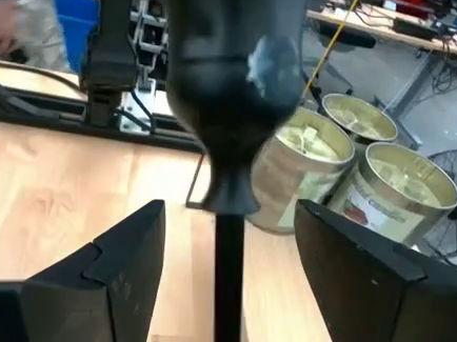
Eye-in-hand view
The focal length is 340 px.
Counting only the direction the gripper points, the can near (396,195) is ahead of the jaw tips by 127 mm.
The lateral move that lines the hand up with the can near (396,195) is 137 mm to the right.
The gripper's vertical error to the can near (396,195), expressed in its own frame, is 60 mm down.
